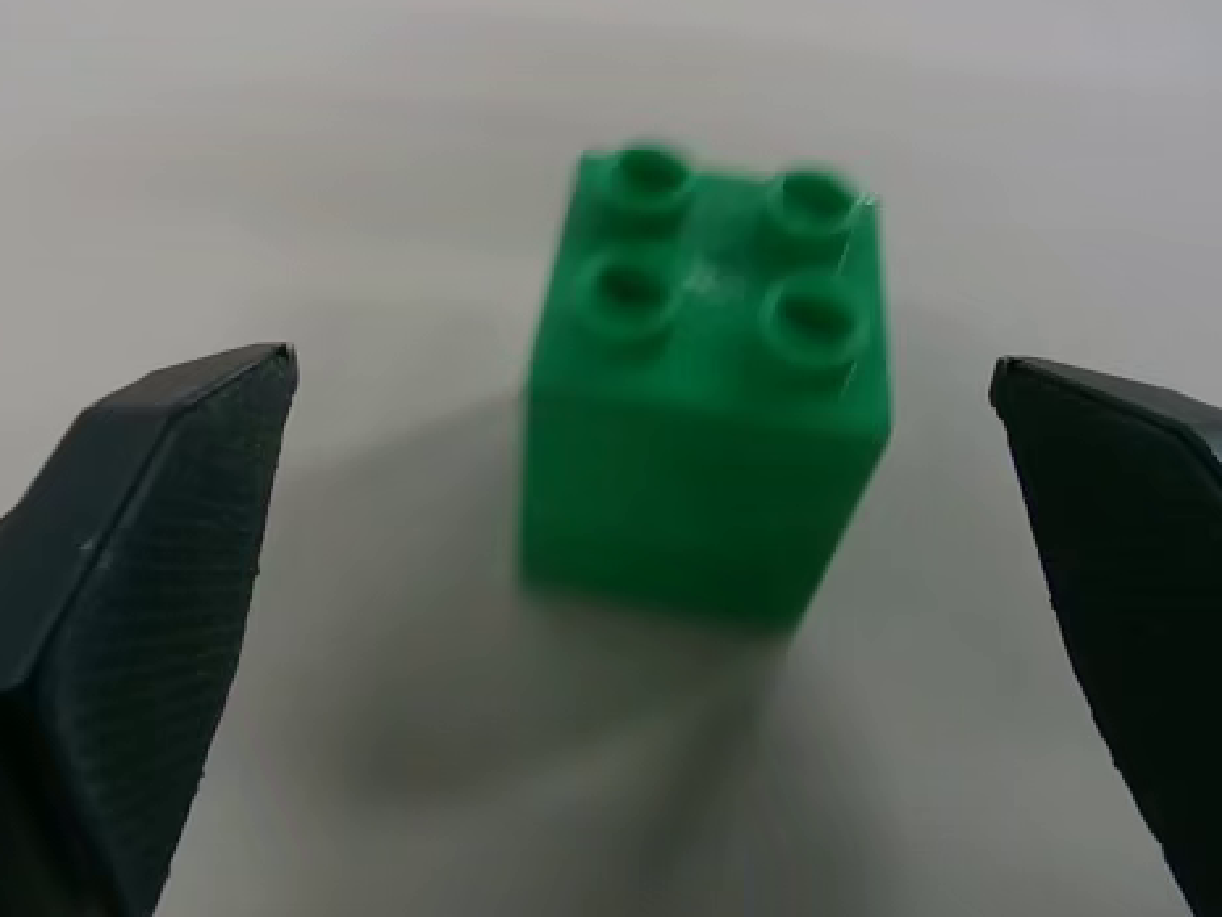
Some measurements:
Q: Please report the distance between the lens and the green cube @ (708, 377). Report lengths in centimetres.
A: 8.8cm.
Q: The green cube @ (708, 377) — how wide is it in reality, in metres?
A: 0.030m.
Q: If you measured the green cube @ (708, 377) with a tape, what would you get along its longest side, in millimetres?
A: 45mm.
